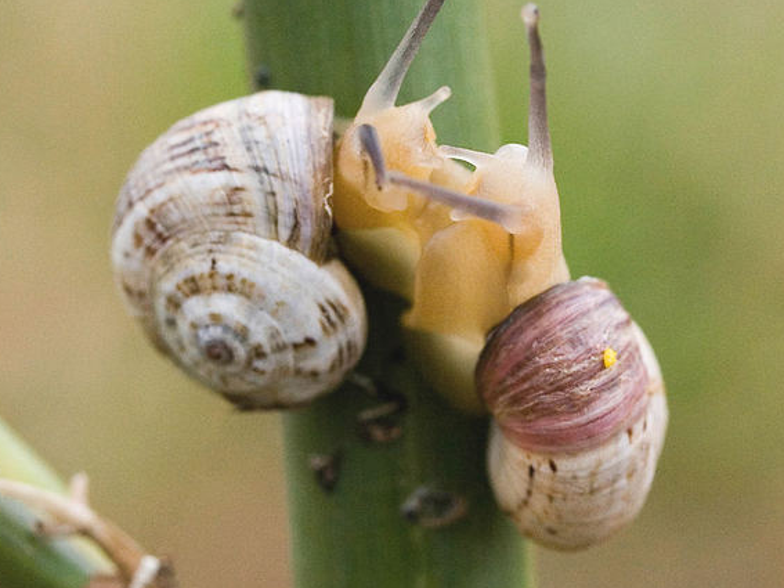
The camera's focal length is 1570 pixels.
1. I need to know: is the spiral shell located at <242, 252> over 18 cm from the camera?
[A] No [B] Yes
A
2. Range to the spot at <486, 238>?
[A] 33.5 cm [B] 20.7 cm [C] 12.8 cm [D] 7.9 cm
D
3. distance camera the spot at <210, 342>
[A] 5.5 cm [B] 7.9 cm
B
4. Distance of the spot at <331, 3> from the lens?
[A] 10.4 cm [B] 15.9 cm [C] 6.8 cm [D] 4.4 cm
C
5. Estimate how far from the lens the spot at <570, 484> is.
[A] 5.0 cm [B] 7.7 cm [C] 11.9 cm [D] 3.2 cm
B
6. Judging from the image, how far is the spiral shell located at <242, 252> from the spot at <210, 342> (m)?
0.005 m
